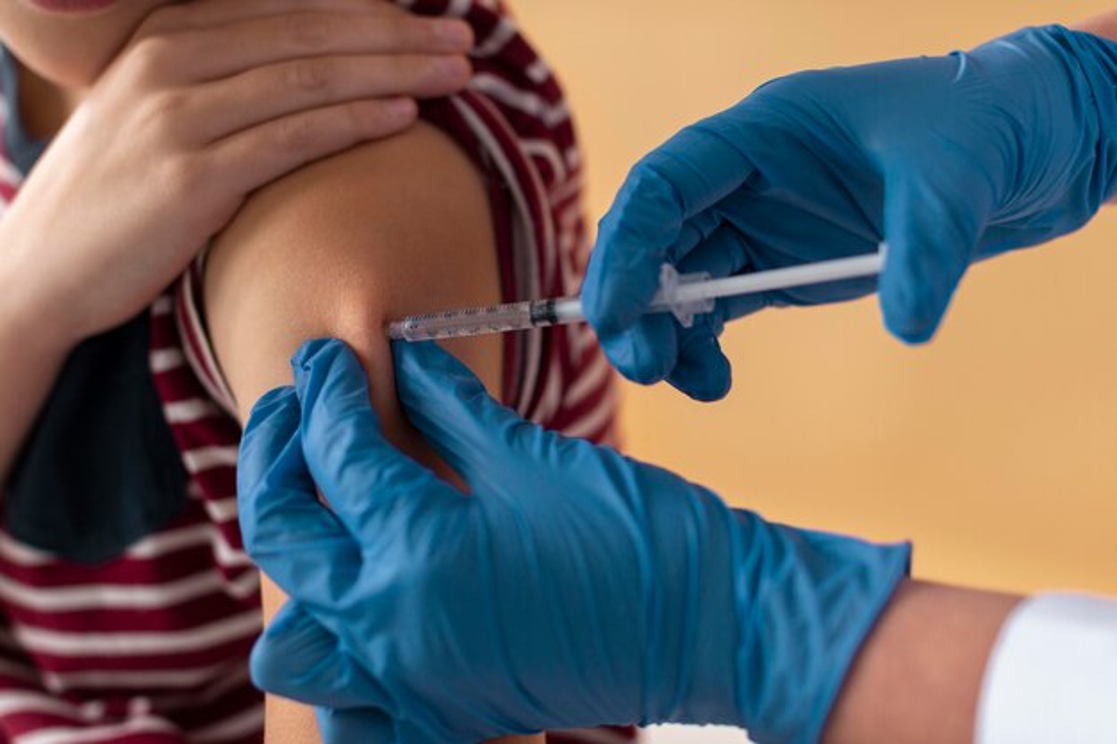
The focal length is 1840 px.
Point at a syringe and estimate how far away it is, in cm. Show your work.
Position in the image: (666, 300)
Endpoints: (388, 332), (884, 261)
Span in the image = √((884 - 388)² + (332 - 261)²) = 501 px
Real span ≈ 14.5 cm
Depth = focal length × real span / span in the image = 1840 × 14.5 / 501 = 53.3 cm
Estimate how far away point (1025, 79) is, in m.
0.574
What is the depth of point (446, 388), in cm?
53.3
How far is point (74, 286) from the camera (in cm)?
61.8
